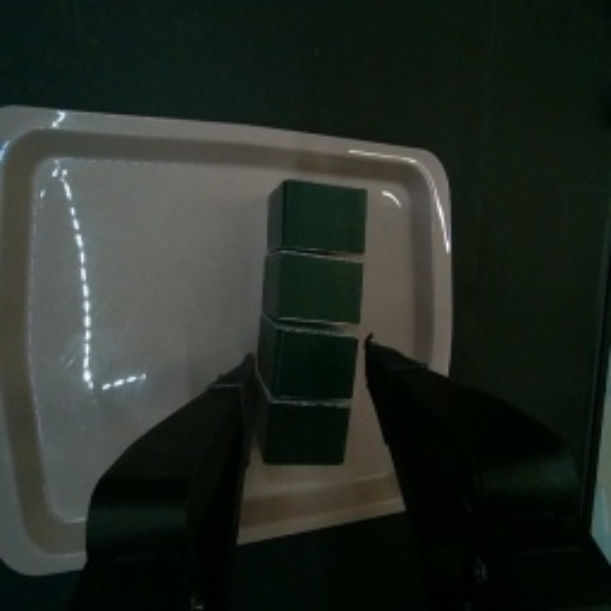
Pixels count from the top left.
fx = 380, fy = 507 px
Am I right that the point at (x=340, y=25) is closer to the camera than the point at (x=132, y=538), or not? Answer: no
Am I right that the point at (x=437, y=559) is closer to the camera than the point at (x=144, y=514), or not? Answer: no
Am I right that the point at (x=184, y=511) is closer to the camera than the point at (x=230, y=361), or not? Answer: yes
Using depth, how far is the point at (x=437, y=559) from the point at (x=132, y=538) (cm)? Answer: 7.8 centimeters
Between the point at (x=230, y=361) and the point at (x=340, y=25), what's the distance (cm)? Answer: 13.3 centimeters
Kindly provide the distance between the point at (x=144, y=514) and the point at (x=184, y=511). Answer in cm. Answer: 0.8 centimeters
